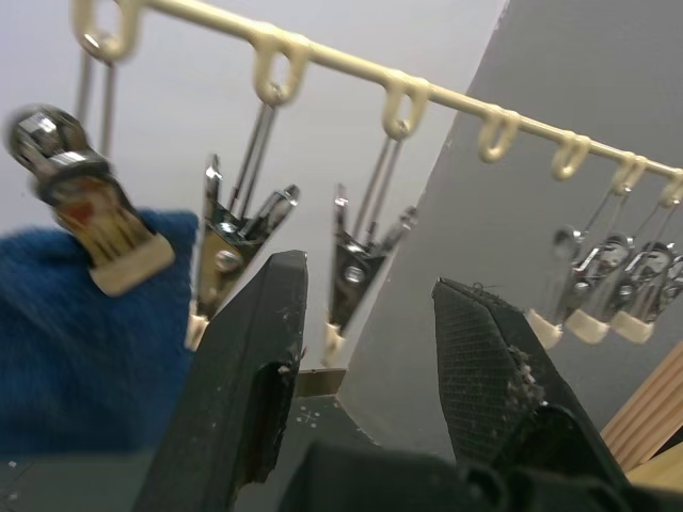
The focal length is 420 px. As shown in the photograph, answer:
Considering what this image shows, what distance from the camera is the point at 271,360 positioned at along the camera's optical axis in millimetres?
64

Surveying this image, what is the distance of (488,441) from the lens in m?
0.07

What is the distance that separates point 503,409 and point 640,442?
1.573 feet

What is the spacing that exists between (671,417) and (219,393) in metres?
0.51

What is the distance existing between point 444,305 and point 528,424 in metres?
0.04

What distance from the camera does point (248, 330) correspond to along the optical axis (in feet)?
0.23

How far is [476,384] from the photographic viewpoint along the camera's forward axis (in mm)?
76

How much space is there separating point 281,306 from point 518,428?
0.04 meters

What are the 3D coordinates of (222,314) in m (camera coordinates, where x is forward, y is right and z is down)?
(0.077, -0.022, 0.011)

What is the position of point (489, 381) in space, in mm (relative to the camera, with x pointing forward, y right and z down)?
(73, 26, 22)

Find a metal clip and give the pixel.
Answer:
[358,267]

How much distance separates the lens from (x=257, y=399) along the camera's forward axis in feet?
0.20

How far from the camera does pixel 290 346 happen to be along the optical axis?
0.07m

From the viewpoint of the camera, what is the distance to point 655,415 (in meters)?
0.42

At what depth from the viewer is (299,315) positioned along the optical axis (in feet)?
0.25
